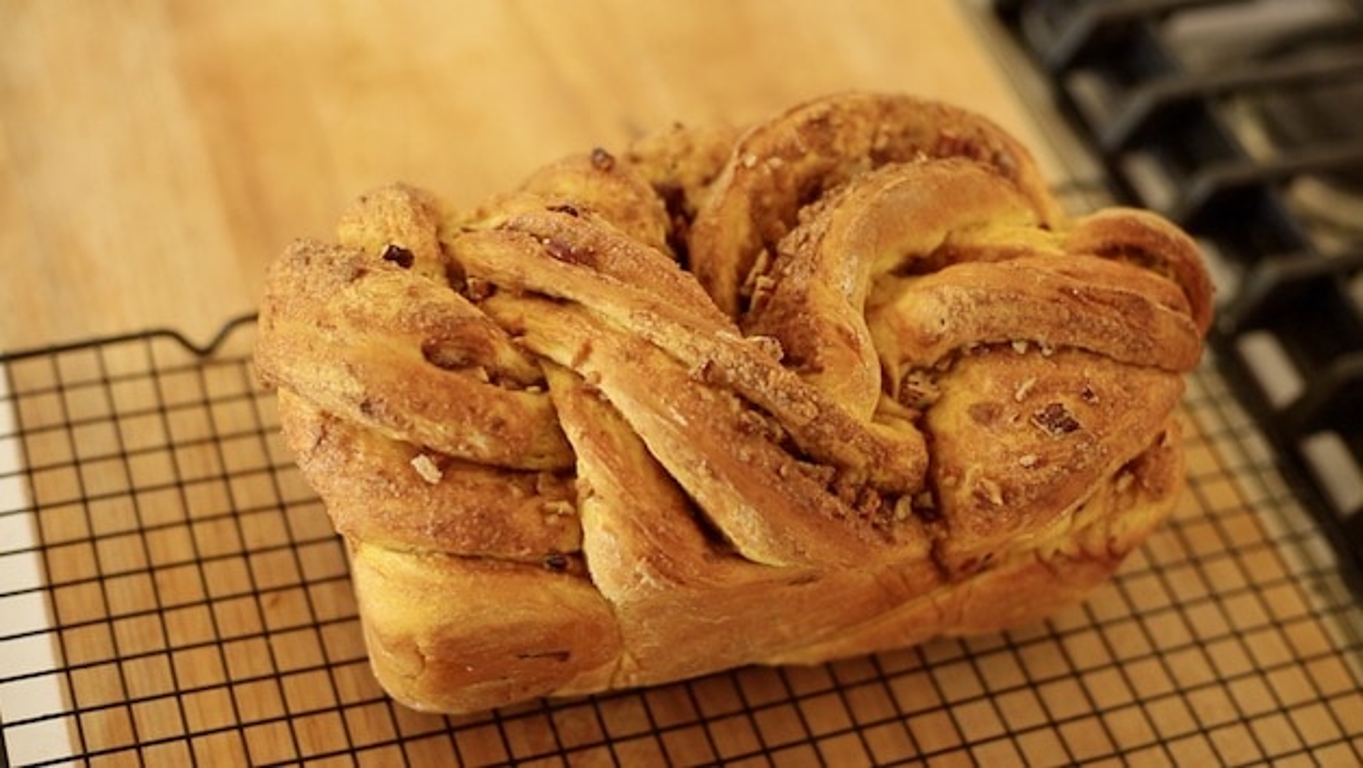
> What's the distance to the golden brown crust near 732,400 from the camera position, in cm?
58.6 cm
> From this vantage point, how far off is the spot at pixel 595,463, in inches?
22.8 in
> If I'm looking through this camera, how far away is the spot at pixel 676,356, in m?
0.585 m
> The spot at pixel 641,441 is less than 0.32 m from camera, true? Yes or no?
No
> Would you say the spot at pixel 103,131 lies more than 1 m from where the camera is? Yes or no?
No
